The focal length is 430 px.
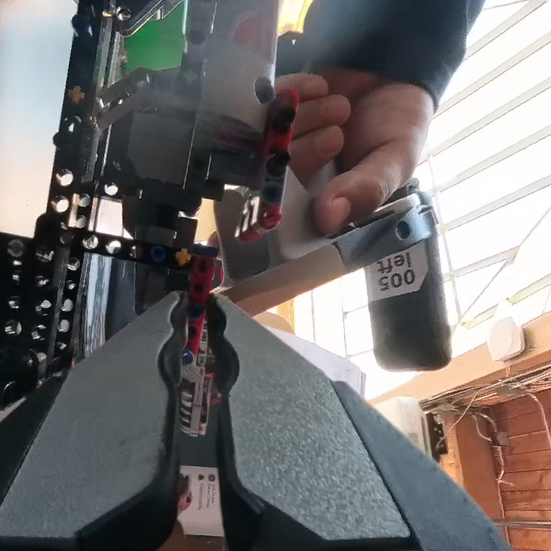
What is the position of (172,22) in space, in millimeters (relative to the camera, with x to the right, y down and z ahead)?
(-80, -177, 332)

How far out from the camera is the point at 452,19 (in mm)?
261

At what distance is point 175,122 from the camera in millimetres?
132

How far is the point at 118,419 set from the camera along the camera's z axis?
77 millimetres

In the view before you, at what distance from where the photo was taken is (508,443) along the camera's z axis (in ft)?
11.36

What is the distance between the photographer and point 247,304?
0.18 metres

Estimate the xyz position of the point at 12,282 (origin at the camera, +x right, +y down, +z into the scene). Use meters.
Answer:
(-0.081, 0.002, 0.121)

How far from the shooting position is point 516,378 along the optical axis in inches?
116.55

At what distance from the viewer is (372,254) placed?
0.21m

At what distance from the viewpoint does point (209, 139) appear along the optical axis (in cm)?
13.4

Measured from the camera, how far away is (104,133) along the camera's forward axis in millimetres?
143
